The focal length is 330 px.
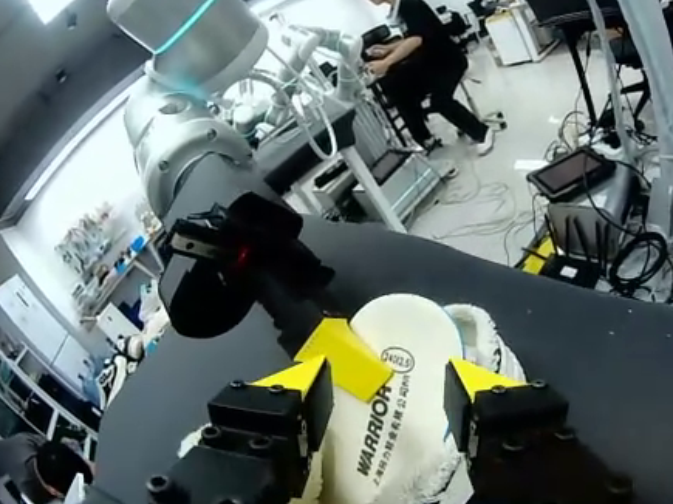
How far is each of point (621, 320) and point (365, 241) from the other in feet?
0.941

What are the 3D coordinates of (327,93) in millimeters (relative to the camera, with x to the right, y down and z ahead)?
(-82, -950, 1813)

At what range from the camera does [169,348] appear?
540mm

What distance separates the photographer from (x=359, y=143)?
1844mm

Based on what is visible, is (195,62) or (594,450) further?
(195,62)

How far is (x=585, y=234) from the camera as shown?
0.764m

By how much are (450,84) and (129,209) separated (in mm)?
4314

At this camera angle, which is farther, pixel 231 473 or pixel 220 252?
pixel 220 252

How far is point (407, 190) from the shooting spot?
1742mm

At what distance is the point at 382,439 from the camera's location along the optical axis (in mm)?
118

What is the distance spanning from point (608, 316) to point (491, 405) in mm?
138

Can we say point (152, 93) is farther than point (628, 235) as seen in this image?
No

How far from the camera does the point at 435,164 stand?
1.978 metres

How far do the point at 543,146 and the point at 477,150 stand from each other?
46.4cm

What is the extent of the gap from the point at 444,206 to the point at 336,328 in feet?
5.700

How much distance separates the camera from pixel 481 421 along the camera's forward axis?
0.234 feet

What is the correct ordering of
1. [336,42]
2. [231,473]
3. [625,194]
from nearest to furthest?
[231,473] → [625,194] → [336,42]

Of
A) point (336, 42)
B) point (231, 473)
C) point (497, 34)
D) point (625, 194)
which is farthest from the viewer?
point (497, 34)

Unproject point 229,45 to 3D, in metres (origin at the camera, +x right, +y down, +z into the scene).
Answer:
(-0.101, -0.176, 0.234)

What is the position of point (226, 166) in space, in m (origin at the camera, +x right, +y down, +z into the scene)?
(-0.073, -0.055, 0.201)

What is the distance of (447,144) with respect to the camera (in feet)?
7.569

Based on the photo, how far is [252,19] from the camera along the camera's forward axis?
235 mm

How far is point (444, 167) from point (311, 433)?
6.697ft
